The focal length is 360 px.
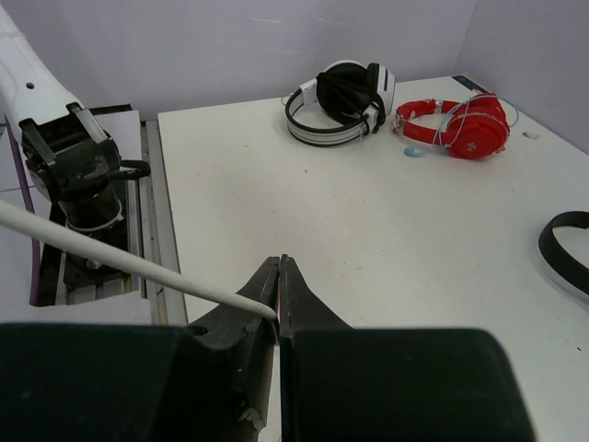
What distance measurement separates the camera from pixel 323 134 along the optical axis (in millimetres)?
589

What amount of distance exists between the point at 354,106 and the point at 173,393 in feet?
2.016

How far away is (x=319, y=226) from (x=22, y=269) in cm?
36.2

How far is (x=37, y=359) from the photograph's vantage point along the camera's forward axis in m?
0.032

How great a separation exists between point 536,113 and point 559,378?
1.817 ft

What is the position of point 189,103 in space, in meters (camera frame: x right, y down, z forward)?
(-0.211, -0.244, 0.715)

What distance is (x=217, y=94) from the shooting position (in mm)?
721

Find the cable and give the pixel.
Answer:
(111, 258)

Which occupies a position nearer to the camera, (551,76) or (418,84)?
(551,76)

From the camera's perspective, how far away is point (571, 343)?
371 mm

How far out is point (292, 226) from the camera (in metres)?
0.479

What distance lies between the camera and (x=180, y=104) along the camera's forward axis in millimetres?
711

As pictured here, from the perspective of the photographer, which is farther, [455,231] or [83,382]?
[455,231]

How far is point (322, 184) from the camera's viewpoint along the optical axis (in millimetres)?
543

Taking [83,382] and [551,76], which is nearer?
[83,382]

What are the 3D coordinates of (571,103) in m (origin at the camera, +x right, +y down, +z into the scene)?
(0.490, -0.218, 0.632)

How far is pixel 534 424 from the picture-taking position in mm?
315

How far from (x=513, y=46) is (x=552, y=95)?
132 mm
